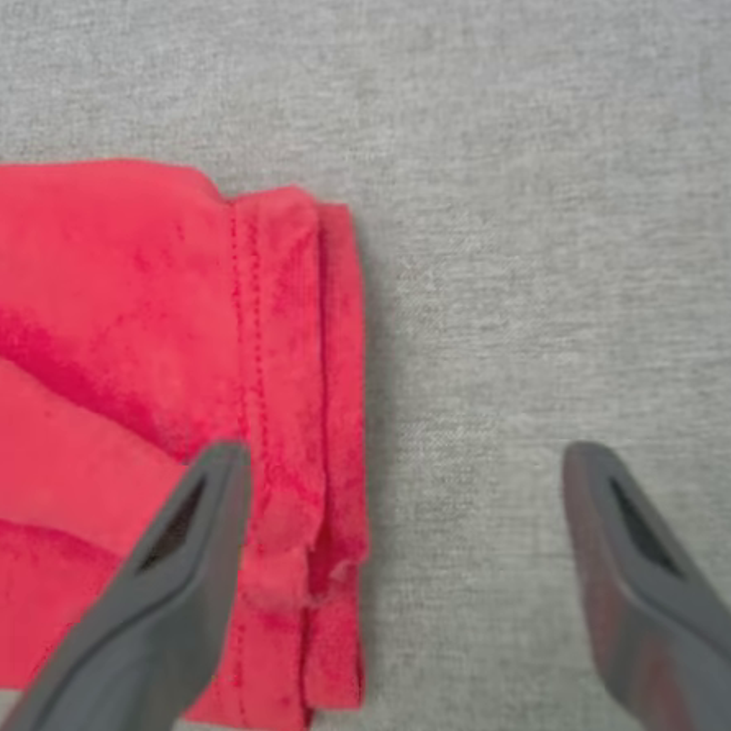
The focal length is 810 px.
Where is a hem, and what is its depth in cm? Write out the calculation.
Position in the image: (289, 377)
Opposite edges: (247, 726), (291, 188)
Span in pixels = √((291 − 247)² + (726 − 188)²) = 540 px
Real span ≈ 11.7 cm
Depth = focal length × real span ÷ span in pixels = 810 × 11.7 ÷ 540 = 17.6 cm
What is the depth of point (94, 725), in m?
0.069
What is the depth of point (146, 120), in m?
0.217
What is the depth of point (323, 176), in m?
0.203
